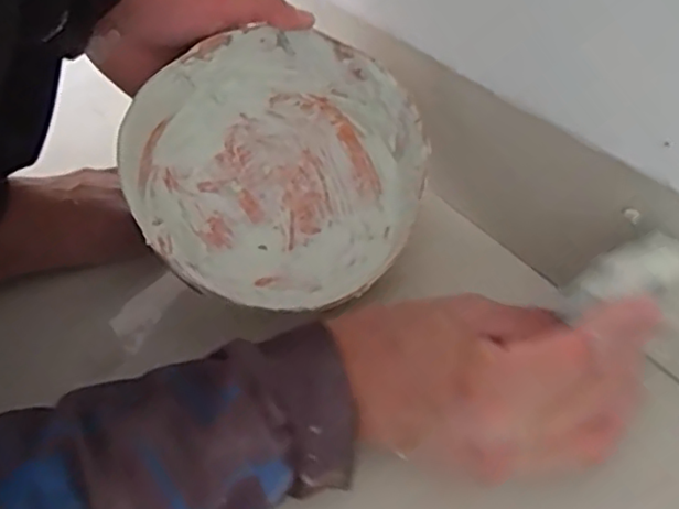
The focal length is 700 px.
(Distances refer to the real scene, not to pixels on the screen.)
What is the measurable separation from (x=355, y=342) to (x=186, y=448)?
0.080 meters

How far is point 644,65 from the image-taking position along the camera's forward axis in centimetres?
30.1

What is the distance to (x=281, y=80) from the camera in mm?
468

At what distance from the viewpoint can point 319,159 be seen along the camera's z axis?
1.504ft

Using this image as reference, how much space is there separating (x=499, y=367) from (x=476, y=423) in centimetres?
2.3

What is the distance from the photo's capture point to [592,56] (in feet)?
1.041

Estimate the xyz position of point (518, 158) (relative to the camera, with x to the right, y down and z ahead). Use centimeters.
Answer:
(9.9, -5.3, 38.6)

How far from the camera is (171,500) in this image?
259 millimetres

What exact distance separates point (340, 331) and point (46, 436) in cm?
12.0

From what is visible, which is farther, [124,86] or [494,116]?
[124,86]

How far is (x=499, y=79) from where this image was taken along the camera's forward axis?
364 mm

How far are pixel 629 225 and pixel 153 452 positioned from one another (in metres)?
0.232

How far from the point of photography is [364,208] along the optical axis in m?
0.447

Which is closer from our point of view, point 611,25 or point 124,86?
point 611,25

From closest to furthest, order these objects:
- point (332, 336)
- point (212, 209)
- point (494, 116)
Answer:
point (332, 336) < point (494, 116) < point (212, 209)

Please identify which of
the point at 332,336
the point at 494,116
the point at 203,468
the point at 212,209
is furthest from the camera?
the point at 212,209

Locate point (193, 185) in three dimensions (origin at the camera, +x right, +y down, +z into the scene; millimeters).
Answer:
(-90, -43, 432)

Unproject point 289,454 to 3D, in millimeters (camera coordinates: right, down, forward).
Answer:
(-20, 79, 276)

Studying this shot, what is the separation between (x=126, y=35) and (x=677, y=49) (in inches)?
12.05

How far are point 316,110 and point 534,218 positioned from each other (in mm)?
170

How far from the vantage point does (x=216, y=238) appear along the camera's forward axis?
418 mm

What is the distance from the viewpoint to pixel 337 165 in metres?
0.460
